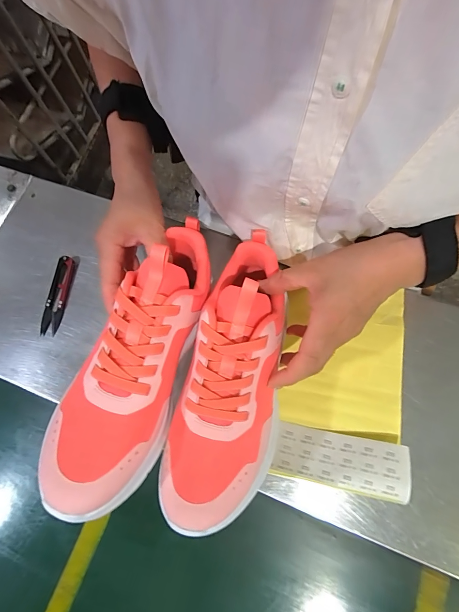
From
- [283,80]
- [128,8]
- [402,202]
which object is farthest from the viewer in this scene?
[128,8]

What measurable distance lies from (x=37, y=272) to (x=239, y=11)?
0.438 m

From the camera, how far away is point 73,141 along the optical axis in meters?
1.107

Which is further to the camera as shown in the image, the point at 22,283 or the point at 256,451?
the point at 22,283

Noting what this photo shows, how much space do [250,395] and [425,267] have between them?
0.173 metres

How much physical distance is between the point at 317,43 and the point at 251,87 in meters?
0.042

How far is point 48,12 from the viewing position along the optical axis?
0.751 feet

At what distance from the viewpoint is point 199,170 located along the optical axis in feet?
0.828

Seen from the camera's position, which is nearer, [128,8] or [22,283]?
[128,8]

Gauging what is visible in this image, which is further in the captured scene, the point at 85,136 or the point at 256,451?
the point at 85,136

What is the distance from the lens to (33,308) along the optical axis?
1.520ft

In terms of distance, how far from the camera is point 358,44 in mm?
146

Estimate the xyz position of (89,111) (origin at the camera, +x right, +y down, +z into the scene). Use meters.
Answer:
(-0.516, -0.717, 1.140)

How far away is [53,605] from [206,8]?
54.4 cm

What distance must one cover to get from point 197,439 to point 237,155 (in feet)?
0.722

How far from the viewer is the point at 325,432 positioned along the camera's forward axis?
331mm

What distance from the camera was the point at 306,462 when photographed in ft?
1.032

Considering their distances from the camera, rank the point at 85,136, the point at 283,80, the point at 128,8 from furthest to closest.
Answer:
the point at 85,136 > the point at 128,8 > the point at 283,80

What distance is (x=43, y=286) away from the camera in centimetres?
47.5

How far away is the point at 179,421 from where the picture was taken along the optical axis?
0.263 meters

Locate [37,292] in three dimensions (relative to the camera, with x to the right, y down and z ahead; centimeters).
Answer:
(-29.1, -2.1, 47.0)

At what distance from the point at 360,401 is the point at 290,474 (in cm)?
10.7

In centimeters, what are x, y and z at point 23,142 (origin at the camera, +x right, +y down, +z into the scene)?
(-61.8, -49.3, 93.1)
